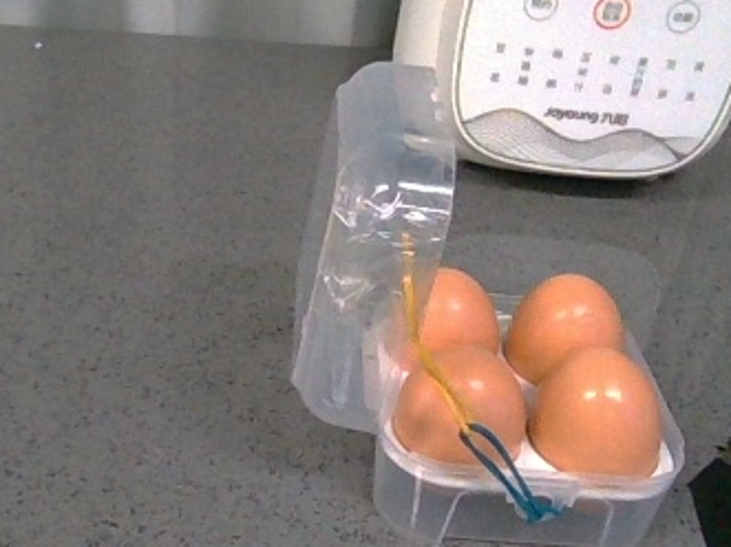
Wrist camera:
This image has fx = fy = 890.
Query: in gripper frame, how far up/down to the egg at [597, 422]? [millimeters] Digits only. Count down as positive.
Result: 105
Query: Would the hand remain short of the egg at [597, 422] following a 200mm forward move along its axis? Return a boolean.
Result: false
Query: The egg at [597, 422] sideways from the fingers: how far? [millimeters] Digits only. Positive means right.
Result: 96
